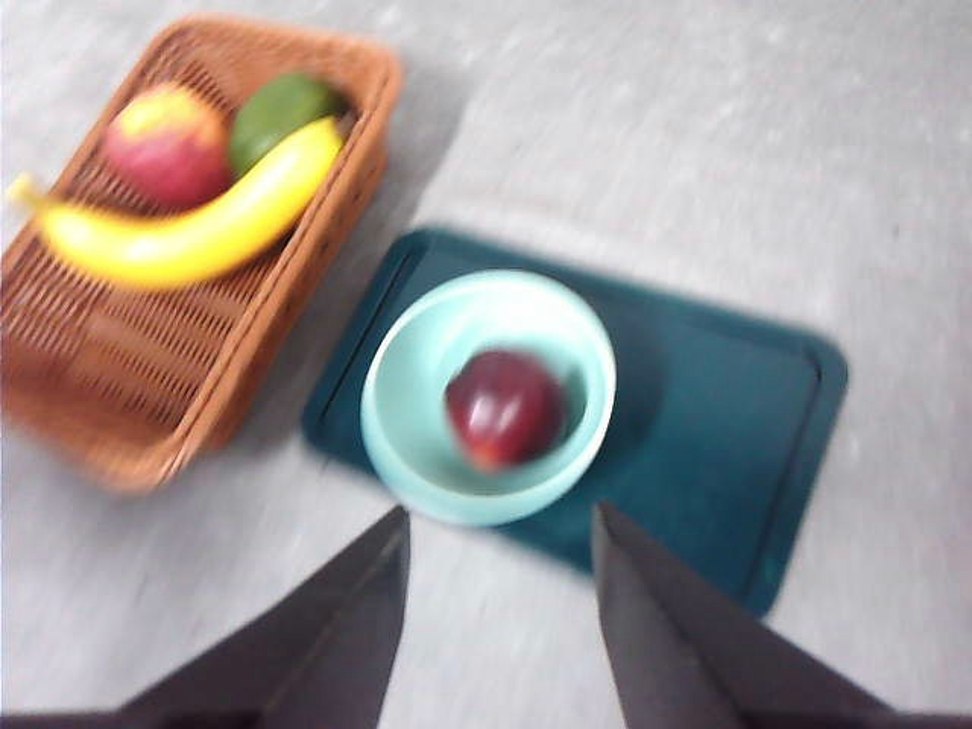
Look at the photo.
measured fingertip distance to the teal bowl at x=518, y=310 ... 0.242 m
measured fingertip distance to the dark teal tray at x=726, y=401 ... 0.255 m
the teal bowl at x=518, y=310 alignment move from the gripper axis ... right 0.010 m / down 0.032 m
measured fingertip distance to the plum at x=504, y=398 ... 0.195 m
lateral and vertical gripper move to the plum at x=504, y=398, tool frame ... right 0.003 m / down 0.059 m
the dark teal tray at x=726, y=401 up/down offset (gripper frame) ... down 0.073 m
